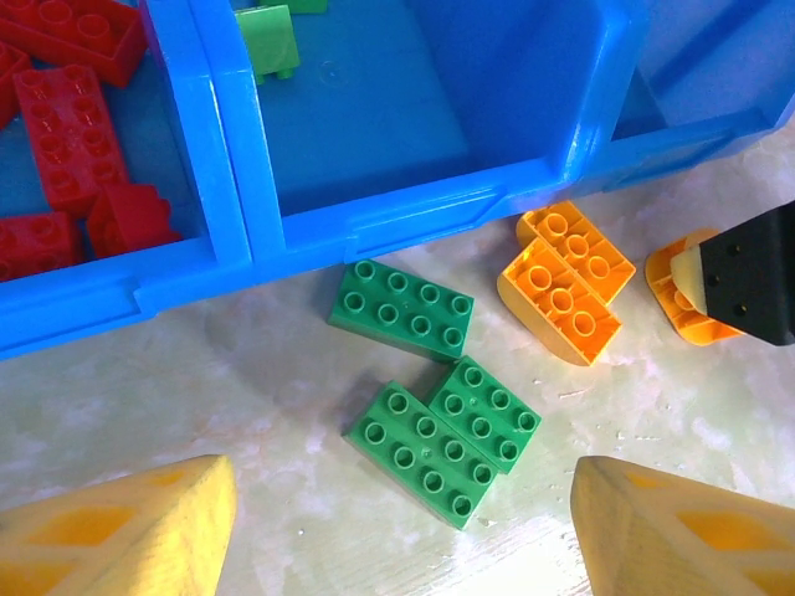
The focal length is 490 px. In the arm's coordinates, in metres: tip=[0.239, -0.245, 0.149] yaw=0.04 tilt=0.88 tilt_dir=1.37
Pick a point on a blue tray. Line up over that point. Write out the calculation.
Blue tray: at (373, 225)
Spot straight below the gripper: (321, 458)
Error right in the picture ~ 0.009 m
Error up in the picture ~ 0.090 m
Picture right, in the arm's axes = (cos(yaw), sin(yaw)) = (cos(0.04), sin(0.04)) = (0.999, 0.040)
Picture up, in the arm's axes = (-sin(yaw), cos(yaw)) = (-0.040, 0.999)
Move = error right * picture right + error up * picture up = 0.009 * (0.999, 0.040) + 0.090 * (-0.040, 0.999) = (0.005, 0.090) m
Target = tip + move = (0.239, -0.245) + (0.005, 0.090) = (0.244, -0.155) m
Length of the move = sqrt(0.005**2 + 0.090**2) = 0.090 m
Lined up already (within 0.02 m)? 0.090 >= 0.02, so no
